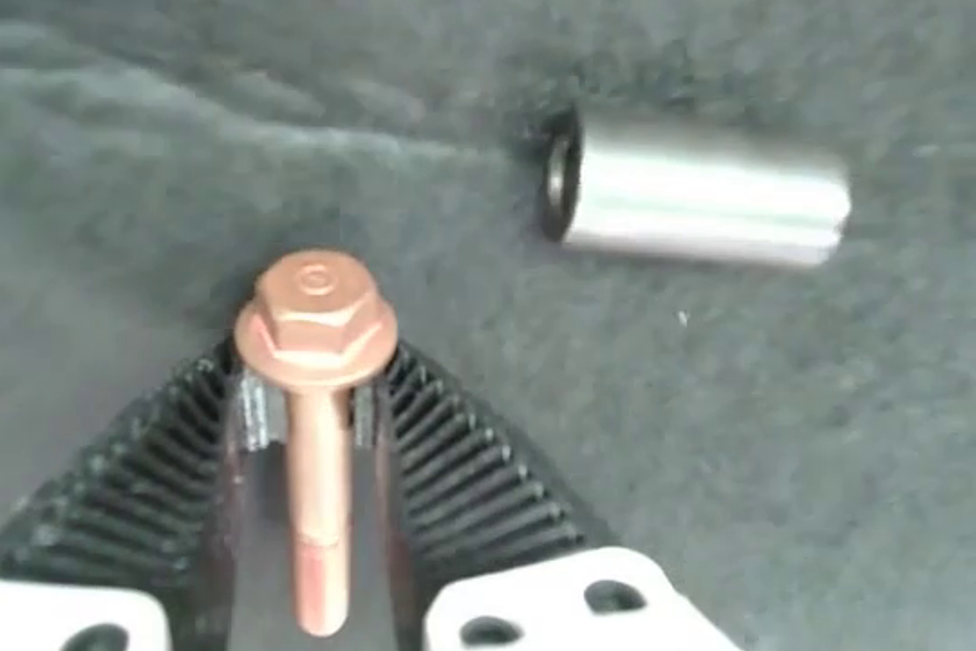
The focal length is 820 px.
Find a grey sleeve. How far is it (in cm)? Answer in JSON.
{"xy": [700, 188], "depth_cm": 10.6}
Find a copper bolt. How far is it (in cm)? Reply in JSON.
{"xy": [311, 483], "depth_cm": 12.4}
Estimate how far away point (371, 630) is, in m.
0.166
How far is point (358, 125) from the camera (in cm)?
10.9
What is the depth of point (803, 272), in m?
0.119
